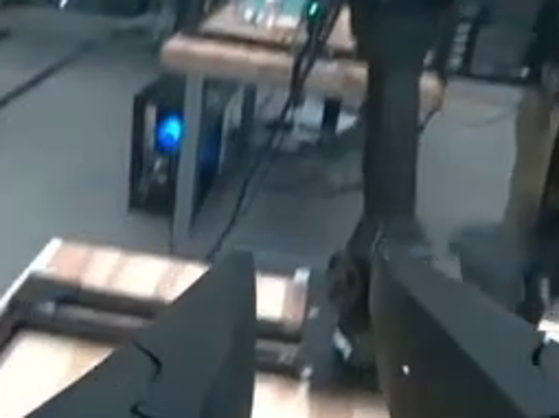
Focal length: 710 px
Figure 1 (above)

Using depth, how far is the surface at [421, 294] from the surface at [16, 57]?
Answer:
5.119 m or so.
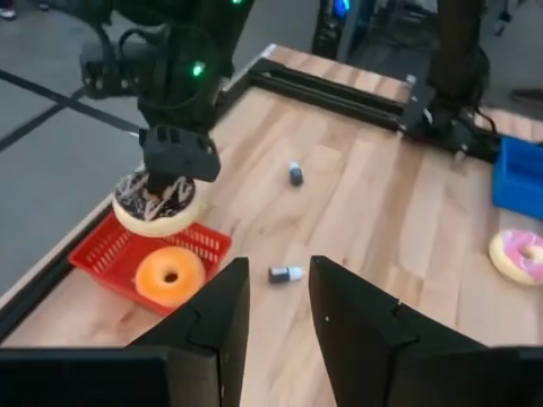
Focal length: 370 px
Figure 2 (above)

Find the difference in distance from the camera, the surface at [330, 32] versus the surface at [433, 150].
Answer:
Around 1.818 m, I think.
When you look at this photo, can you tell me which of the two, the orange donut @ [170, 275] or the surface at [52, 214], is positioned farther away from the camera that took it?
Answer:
The surface at [52, 214].
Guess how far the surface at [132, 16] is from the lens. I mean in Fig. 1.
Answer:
That's 5.242 m.
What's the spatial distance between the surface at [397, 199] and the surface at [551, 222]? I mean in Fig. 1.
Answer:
Around 0.223 m, point to point.
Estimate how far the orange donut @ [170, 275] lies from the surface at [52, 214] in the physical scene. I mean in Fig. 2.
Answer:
~1.362 m
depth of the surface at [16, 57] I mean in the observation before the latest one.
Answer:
4.754 m or so.
